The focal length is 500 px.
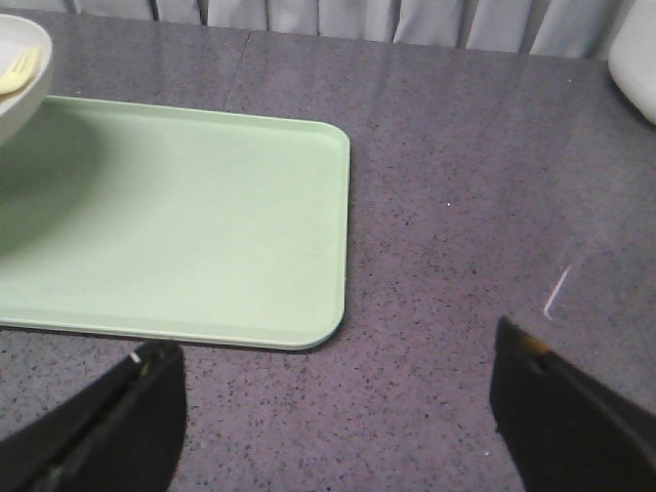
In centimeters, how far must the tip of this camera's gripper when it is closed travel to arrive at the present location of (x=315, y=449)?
19.3

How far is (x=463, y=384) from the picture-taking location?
32.2cm

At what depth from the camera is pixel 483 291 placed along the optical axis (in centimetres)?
37.8

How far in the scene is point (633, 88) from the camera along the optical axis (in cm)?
55.9

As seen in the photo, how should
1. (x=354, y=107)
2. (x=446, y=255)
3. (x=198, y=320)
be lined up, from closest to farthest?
(x=198, y=320)
(x=446, y=255)
(x=354, y=107)

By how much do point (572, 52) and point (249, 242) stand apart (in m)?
0.55

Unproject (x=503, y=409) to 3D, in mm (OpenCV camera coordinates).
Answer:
(38, 37, 109)

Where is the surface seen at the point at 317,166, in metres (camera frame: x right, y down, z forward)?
(-0.007, -0.063, 0.470)

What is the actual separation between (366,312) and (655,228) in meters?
0.28

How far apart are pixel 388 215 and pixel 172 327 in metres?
0.20

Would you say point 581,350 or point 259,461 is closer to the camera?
point 259,461

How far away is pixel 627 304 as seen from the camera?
38.0cm

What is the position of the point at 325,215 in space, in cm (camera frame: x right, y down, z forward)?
(0.1, -1.5, 42.2)

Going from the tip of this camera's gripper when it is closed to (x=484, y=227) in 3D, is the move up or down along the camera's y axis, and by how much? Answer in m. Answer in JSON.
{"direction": "up", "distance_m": 0.038}

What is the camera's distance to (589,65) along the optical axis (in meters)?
0.67

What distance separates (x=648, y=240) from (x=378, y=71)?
0.34 meters

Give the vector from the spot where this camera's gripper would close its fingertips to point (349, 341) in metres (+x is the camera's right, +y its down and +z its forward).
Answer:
(0.013, 0.040, 0.222)

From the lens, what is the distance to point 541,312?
14.52 inches

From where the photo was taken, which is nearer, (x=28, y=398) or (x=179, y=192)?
(x=28, y=398)

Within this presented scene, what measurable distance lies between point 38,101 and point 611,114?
57.8 centimetres

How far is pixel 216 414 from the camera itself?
29.7 centimetres

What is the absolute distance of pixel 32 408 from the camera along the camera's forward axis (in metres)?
0.29

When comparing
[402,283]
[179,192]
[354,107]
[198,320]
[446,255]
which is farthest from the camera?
[354,107]

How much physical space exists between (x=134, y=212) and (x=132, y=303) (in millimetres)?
93

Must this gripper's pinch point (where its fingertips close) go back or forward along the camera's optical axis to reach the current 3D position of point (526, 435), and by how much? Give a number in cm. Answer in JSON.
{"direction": "back", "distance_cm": 1.8}

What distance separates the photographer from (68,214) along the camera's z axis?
40.1 cm

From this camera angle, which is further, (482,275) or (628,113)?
(628,113)
